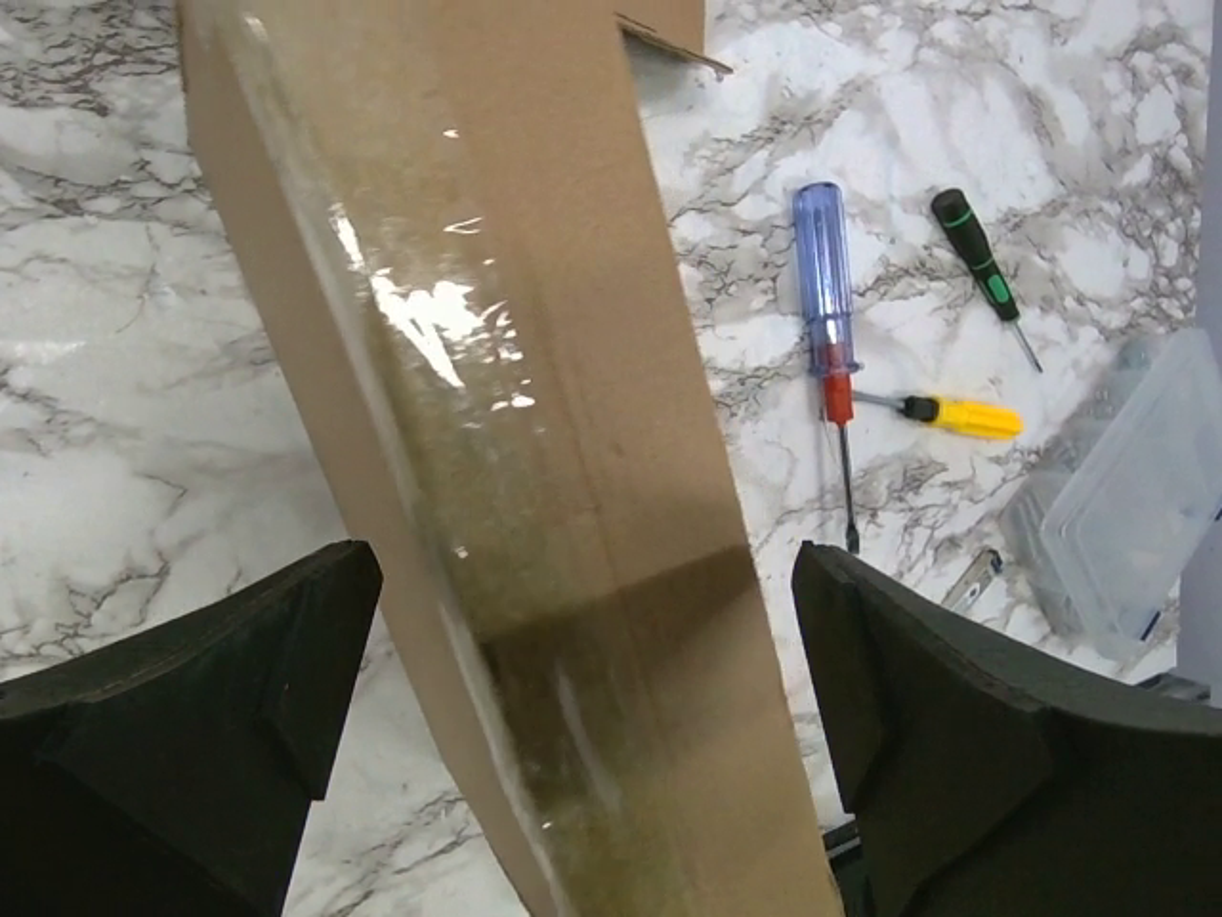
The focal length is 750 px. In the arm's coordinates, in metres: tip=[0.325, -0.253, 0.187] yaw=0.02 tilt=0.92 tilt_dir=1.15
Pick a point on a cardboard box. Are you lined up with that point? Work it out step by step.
Cardboard box: pixel (430, 180)
Spot straight below the gripper: (583, 562)
Gap right in the image ≈ -0.034 m
Gap up in the image ≈ 0.065 m
Image right, in the arm's axes = (cos(yaw), sin(yaw)) = (cos(0.02), sin(0.02)) = (1.000, 0.020)
Image up, in the arm's axes = (-sin(yaw), cos(yaw)) = (-0.020, 1.000)
Move = gap right × image right + gap up × image up = -0.034 × (1.000, 0.020) + 0.065 × (-0.020, 1.000) = (-0.035, 0.064) m
New position = tip + move = (0.325, -0.253) + (-0.035, 0.064) = (0.290, -0.189) m
Length of the move = √((-0.035)² + 0.064²) = 0.073 m
Lined up (within 0.02 m)? 0.073 ≥ 0.02, so no
